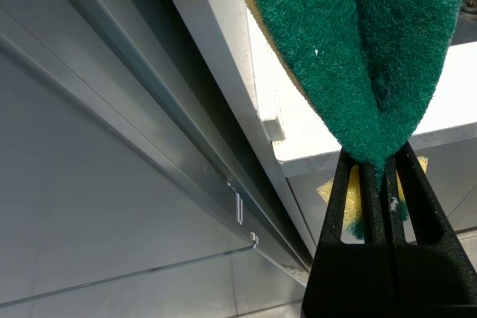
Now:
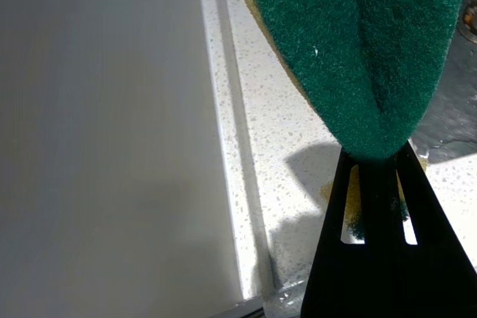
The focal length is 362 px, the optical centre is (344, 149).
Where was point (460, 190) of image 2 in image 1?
[449, 63]
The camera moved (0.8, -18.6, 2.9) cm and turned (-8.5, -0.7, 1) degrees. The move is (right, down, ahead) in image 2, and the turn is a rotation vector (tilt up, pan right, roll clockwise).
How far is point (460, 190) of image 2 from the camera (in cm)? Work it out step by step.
In image 1: (449, 63)
Lens distortion: small
Corrected for the turn = (449, 63) rotated by (8.5, 0.7, -1) degrees = (457, 1)
Parallax in y = 1 - 190 = -189 px
Pixels from centre = 1 - 149 = -148 px
Depth = (focal length · move down - pixels from centre · move ahead) / parallax = (362 · (-18.6) - (-148) · 2.9) / (-189) = (-6733.2 - (-429.2)) / (-189) = -6304 / (-189) = 33.4 cm
